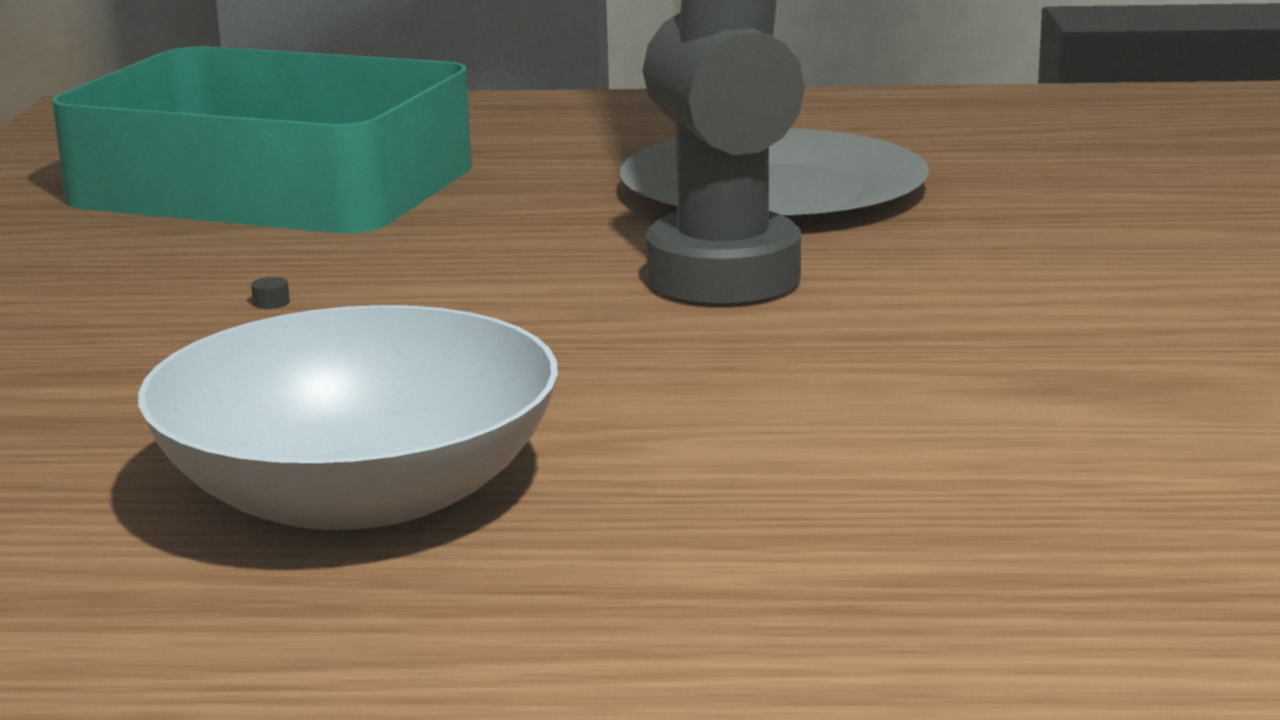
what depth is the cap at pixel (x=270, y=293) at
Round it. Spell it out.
One hundred eighteen centimetres.
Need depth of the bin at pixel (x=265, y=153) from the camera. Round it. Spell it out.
One hundred thirty-one centimetres.
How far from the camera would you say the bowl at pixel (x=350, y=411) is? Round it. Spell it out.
One hundred centimetres.
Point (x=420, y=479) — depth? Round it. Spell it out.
Eighty-six centimetres.
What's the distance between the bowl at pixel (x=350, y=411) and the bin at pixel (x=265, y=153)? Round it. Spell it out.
Thirty-six centimetres.
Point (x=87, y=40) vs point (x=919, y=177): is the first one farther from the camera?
Yep.
